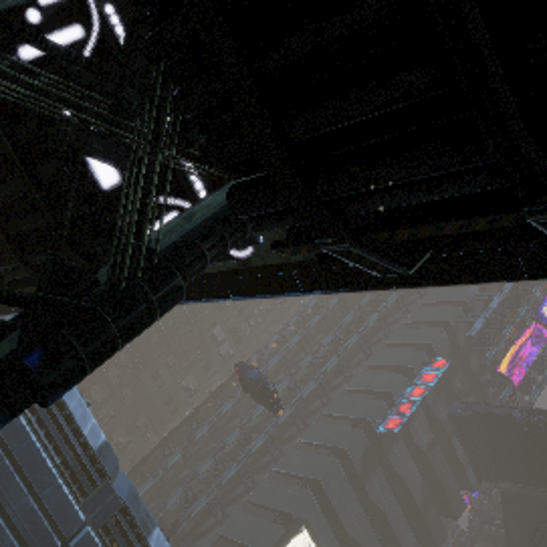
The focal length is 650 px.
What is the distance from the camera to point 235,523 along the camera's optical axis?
41030 millimetres

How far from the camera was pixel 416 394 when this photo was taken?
154ft

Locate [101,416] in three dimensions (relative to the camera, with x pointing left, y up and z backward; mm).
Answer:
(16983, -13973, -61523)

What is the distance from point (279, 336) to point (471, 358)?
1520 cm

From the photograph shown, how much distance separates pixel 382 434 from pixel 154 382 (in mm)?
26233

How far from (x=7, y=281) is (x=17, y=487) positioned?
10709mm

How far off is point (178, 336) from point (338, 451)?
91.6 feet

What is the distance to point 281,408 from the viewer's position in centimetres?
3606

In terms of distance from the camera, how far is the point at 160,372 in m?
65.0

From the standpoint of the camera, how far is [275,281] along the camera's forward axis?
310 inches

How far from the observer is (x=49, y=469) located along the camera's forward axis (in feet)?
57.6

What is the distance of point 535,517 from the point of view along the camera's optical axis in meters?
50.4

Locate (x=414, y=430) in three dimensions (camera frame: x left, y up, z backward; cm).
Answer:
(-945, -1108, -4906)

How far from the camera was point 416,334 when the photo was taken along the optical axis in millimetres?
53429

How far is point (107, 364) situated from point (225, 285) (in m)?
55.4

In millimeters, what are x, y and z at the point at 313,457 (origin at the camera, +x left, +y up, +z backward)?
(-2231, -12000, -44167)

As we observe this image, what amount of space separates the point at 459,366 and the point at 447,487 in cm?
902

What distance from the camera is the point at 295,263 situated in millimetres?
7467
